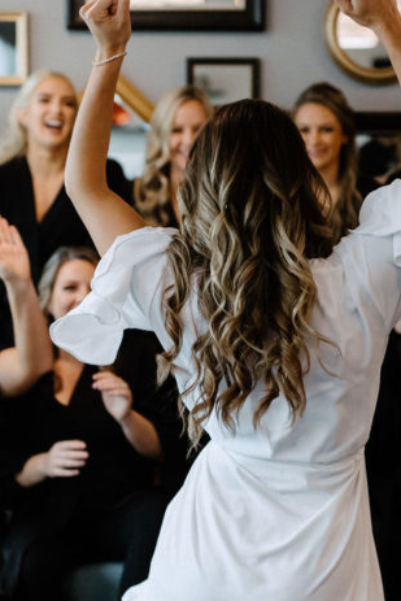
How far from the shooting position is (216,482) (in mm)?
1615

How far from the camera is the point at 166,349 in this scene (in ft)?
5.27

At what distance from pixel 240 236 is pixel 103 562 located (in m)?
1.38

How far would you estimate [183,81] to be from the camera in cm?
339

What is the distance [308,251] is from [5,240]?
943 millimetres

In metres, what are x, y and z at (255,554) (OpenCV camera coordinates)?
(0.08, 0.35, 1.57)

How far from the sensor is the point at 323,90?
301 cm

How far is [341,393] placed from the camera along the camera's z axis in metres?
1.52

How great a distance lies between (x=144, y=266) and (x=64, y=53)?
2025 mm

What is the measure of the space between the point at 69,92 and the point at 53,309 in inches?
29.4

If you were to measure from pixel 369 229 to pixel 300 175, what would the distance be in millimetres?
116

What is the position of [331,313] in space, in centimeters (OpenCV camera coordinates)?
(17, 2, 150)

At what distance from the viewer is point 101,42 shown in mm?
1553

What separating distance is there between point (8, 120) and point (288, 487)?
2136 mm

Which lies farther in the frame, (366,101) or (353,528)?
(366,101)

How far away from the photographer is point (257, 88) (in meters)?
3.39

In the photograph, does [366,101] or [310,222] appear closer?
[310,222]

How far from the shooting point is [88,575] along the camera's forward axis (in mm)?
2612

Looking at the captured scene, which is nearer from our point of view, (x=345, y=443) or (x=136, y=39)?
(x=345, y=443)

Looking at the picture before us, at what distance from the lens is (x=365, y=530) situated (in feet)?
5.30

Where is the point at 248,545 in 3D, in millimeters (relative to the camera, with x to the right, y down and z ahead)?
(67, 336, 1570)
